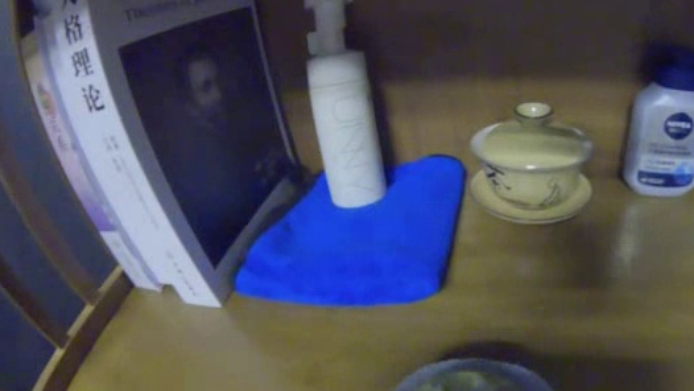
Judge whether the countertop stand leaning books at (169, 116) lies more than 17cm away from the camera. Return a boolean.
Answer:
True
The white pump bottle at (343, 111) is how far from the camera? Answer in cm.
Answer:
About 30.3cm
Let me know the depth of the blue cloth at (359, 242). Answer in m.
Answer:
About 0.256m
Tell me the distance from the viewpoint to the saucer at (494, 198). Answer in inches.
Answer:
About 10.8in
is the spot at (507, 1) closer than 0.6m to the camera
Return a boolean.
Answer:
True
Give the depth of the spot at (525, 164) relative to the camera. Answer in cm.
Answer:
About 23.9cm
